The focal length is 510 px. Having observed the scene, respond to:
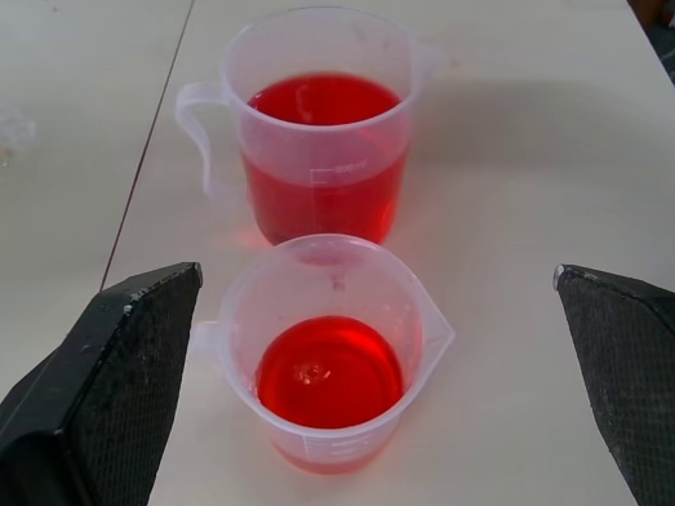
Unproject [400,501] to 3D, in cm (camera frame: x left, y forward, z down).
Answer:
(-2.7, 22.1, 10.8)

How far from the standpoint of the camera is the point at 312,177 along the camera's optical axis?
227mm

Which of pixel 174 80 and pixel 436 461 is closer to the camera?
pixel 436 461

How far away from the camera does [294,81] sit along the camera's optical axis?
274 millimetres

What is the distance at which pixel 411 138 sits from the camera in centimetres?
33.8

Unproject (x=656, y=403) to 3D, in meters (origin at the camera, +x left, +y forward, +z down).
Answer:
(-0.045, 0.072, 0.021)

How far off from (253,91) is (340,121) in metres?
0.049

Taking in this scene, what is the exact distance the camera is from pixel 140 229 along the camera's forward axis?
298 mm

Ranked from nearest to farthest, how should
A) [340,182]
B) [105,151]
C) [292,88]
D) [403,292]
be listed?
[403,292] < [340,182] < [292,88] < [105,151]

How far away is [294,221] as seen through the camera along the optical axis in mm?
255

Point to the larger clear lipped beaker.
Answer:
(319, 118)

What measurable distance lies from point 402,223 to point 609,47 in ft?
0.846

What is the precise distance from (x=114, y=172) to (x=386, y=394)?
220 mm

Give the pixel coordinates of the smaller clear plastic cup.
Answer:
(333, 351)

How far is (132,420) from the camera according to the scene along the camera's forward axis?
69 millimetres

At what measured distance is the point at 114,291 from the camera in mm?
77

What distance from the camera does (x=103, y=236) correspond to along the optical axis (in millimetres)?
294

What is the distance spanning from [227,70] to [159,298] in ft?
0.592

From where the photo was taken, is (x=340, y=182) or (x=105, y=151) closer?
(x=340, y=182)
